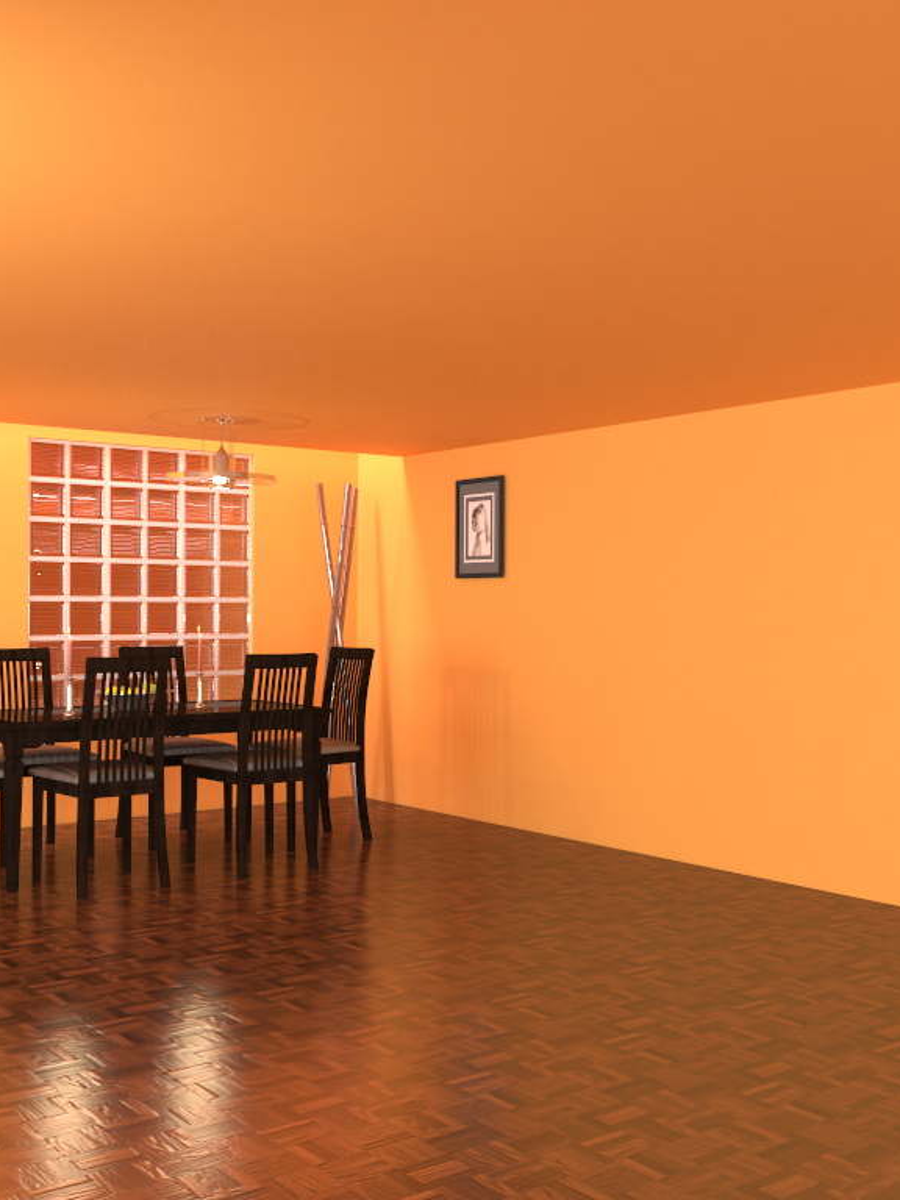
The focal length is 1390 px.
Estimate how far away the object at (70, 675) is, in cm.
504.4
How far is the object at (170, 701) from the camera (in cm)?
527.3
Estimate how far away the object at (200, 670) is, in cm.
545.5
